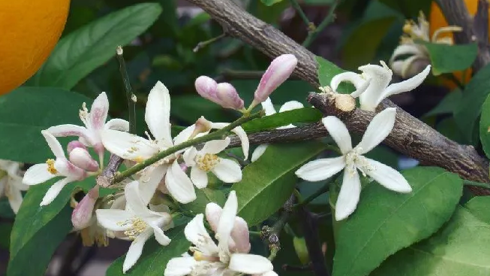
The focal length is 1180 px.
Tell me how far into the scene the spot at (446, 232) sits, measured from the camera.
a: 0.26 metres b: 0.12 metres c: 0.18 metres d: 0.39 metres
d
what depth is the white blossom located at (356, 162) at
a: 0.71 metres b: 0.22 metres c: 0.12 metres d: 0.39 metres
d
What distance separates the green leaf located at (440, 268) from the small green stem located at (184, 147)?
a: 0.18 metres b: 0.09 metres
b
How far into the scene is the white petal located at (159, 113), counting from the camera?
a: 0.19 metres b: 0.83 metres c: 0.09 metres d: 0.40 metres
d
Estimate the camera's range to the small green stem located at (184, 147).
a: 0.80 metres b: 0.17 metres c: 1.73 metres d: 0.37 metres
d
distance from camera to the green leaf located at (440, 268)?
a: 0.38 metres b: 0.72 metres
a
